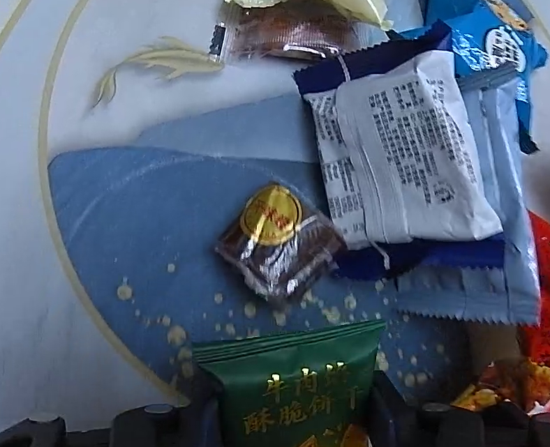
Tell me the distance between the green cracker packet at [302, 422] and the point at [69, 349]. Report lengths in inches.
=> The real-world distance between the green cracker packet at [302, 422] and the point at [69, 349] is approximately 3.7 in.
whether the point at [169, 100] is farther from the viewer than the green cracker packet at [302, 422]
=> Yes.
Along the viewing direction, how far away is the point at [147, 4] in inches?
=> The distance from the camera to the point at [147, 4] is 7.5 in.
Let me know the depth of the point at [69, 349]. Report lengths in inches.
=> The point at [69, 349] lies at roughly 6.8 in from the camera.
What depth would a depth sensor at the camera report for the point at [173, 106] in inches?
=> Measured from the camera, the point at [173, 106] is 7.5 in away.
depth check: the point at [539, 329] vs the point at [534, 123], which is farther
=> Checking the point at [539, 329] against the point at [534, 123], the farther from the camera turns out to be the point at [534, 123].
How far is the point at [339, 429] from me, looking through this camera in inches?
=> The point at [339, 429] has a depth from the camera of 5.1 in.
